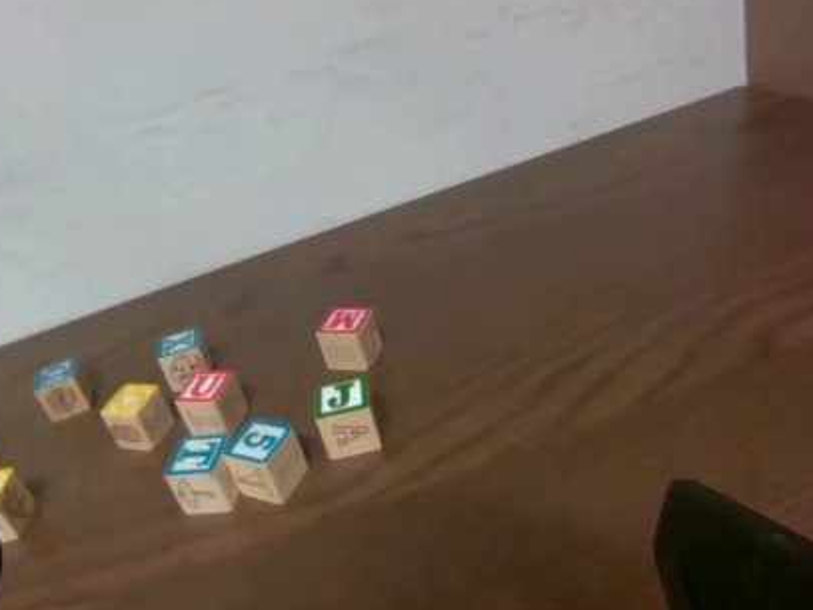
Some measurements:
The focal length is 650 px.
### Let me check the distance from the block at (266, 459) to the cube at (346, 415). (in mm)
48 millimetres

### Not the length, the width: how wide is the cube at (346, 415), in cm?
3.0 centimetres

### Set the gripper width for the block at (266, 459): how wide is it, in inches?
1.6 inches

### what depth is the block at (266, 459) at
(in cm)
32.8 centimetres

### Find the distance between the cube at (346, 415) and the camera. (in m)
0.343 metres

